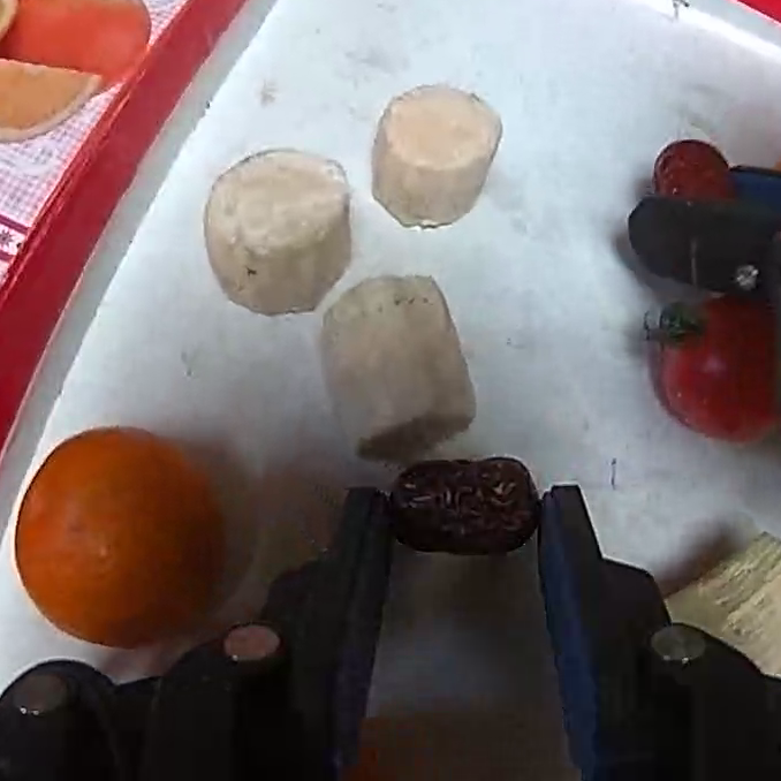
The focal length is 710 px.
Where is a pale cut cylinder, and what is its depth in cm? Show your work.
Pixel: (395, 365)
Endpoints: (327, 389), (462, 347)
Apparent size = sqrt((462 - 327)^2 + (389 - 347)^2) = 141 px
Actual size: about 2.5 cm
Depth = focal length * actual size / apparent size = 710 * 2.5 / 141 = 12.6 cm
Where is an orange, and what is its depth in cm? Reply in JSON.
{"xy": [120, 537], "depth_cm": 9.0}
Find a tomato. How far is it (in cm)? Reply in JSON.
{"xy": [713, 365], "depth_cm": 13.6}
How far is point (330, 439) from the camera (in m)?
0.134
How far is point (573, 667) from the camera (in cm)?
8.2
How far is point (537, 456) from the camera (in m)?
0.142
